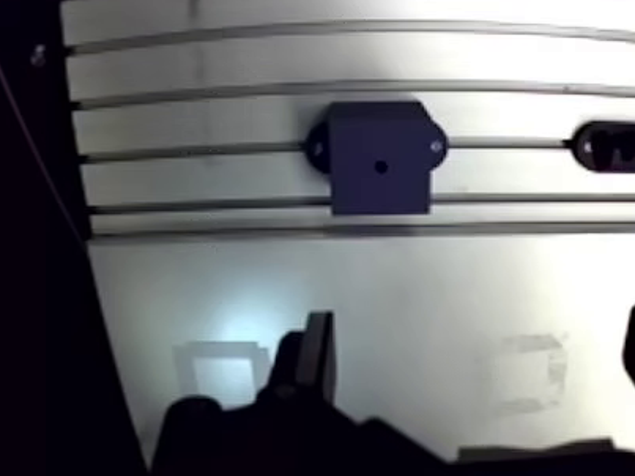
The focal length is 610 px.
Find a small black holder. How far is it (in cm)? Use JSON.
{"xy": [374, 145], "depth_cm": 43.4}
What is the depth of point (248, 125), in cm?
49.3
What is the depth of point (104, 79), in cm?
46.9
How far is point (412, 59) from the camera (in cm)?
47.5
